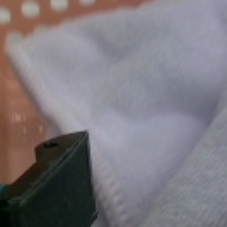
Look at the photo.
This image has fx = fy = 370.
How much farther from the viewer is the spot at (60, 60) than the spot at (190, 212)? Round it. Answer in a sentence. My estimate is 0.10 m.
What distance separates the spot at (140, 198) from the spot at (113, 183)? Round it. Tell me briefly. Straight line: 0.01 m.
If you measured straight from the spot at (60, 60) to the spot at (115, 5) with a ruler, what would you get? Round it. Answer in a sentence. I'd say 0.06 m.
